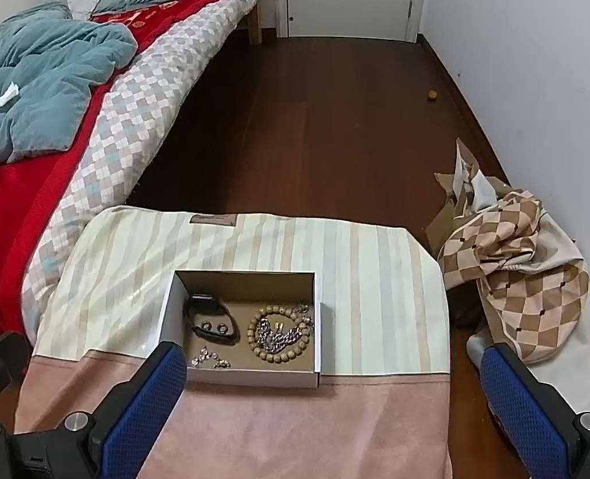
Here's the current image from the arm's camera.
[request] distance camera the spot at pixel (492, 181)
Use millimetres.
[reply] 954
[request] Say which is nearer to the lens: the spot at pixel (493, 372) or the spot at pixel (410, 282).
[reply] spot at pixel (493, 372)
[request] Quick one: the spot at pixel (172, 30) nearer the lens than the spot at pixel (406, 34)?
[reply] Yes.
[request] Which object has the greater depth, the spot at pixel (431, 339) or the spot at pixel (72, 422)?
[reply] spot at pixel (431, 339)
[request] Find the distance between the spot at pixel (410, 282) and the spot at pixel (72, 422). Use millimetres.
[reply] 449
